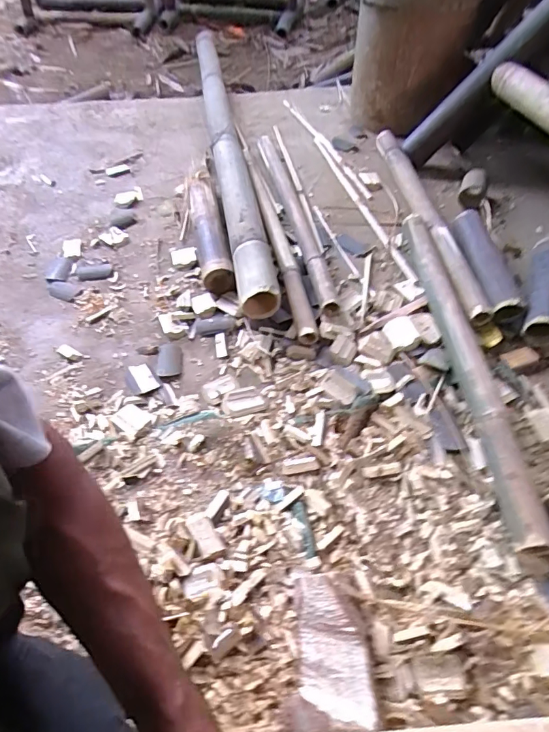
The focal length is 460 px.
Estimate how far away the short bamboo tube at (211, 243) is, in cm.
95.9
